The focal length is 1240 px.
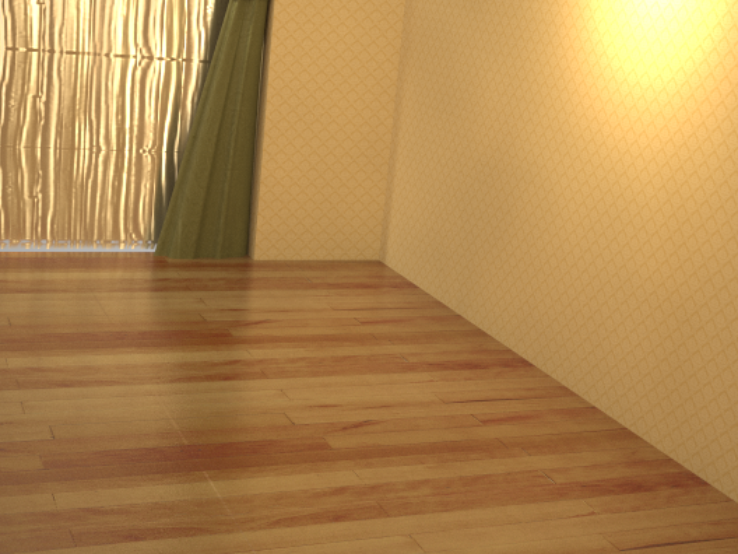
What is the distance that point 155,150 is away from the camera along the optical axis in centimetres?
498

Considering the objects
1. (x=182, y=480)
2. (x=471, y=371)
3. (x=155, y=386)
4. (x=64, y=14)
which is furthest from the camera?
(x=64, y=14)

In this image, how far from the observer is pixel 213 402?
3.49m

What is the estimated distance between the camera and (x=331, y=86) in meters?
5.00

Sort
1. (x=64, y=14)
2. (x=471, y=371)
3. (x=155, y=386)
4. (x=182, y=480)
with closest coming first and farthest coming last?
(x=182, y=480) < (x=155, y=386) < (x=471, y=371) < (x=64, y=14)

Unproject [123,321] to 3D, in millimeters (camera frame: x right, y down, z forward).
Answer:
(-807, 144, 4122)

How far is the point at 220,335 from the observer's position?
4.08 meters

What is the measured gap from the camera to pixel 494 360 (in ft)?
13.4

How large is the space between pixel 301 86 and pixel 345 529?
2540mm

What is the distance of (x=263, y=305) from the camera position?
14.6 feet

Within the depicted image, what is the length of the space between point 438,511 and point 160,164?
251 centimetres

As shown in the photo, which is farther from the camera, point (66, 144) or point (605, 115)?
point (66, 144)

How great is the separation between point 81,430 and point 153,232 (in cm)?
195

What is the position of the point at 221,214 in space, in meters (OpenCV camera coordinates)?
(-0.59, -0.25, 5.00)

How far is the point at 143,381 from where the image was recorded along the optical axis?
3594 millimetres

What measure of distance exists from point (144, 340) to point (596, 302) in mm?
1416

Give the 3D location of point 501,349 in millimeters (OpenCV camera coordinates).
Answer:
(451, 245, 4223)

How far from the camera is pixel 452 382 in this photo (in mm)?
3837

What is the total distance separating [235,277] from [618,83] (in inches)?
71.0

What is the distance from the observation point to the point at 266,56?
194 inches

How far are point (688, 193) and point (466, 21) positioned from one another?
4.88 ft

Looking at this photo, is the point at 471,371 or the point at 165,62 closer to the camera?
the point at 471,371

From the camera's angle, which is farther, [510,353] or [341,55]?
[341,55]
